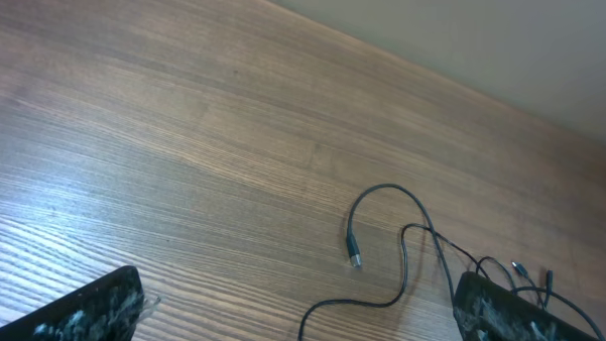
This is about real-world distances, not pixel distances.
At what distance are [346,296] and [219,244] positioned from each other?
0.163 m

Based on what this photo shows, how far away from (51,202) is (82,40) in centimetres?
23.9

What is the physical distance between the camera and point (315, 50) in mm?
585

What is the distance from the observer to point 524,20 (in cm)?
57.2

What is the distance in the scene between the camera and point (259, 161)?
441 millimetres

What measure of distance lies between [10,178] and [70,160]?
0.054 meters

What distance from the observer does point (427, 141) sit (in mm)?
564

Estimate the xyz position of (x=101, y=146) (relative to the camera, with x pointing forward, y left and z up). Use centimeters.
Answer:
(38.4, 23.8, 2.8)

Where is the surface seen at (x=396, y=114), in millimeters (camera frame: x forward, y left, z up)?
(572, -164, 98)

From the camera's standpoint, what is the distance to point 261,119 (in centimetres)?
47.6

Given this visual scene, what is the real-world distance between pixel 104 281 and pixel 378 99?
1.805 feet

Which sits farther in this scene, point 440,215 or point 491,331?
point 440,215

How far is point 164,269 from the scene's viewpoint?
344mm

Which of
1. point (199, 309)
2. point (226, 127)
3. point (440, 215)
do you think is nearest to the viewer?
point (199, 309)

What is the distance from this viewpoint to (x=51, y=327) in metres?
0.062

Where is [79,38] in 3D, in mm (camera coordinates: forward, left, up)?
(444, 307, 180)

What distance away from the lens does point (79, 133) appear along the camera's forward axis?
382mm

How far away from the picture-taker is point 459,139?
594 millimetres

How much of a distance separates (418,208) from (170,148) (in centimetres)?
35.9

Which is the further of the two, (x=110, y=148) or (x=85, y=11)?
(x=85, y=11)

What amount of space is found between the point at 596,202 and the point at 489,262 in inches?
13.54

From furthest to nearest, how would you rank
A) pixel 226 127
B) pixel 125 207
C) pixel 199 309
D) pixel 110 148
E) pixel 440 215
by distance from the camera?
1. pixel 440 215
2. pixel 226 127
3. pixel 110 148
4. pixel 125 207
5. pixel 199 309
